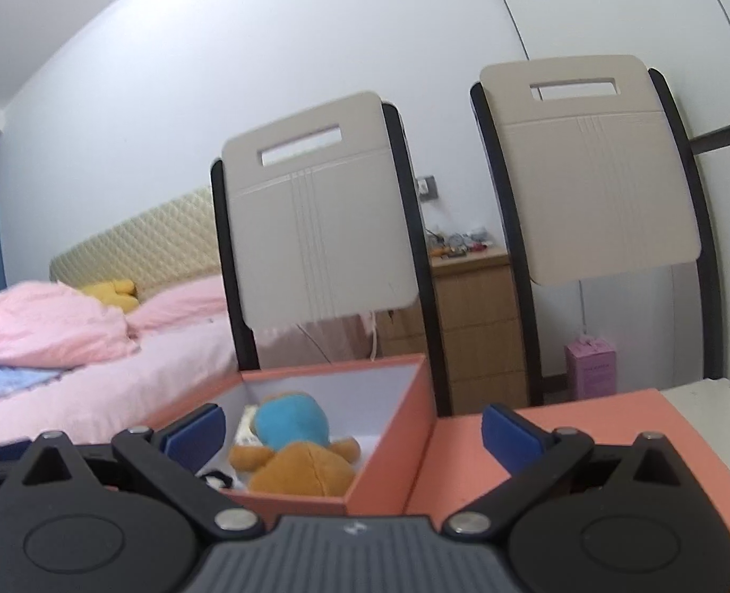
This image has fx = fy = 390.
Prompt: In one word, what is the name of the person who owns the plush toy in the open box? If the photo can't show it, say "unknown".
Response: Unknown

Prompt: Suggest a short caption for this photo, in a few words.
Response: Plush toy in an open box

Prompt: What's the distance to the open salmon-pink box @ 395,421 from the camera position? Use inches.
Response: Estimated at 12.9 inches.

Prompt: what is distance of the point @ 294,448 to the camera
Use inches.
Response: 14.4 inches, roughly.

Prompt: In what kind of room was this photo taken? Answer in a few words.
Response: A bedroom

